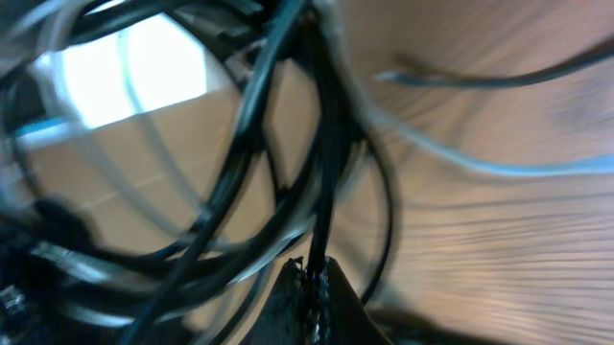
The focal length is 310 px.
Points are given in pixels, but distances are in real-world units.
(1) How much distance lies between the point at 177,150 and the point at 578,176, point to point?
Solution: I get 101.1 cm.
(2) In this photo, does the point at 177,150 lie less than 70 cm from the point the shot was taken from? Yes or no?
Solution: no
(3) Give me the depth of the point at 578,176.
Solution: It's about 17.2 cm away.
